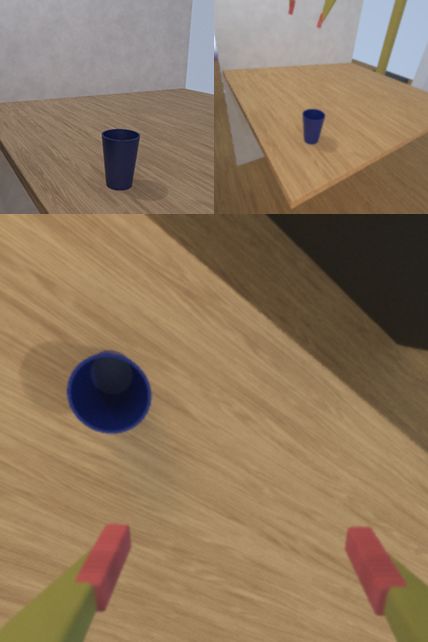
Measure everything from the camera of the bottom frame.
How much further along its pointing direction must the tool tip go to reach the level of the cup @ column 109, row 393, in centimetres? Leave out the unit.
32.9
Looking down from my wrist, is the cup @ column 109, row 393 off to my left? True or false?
true
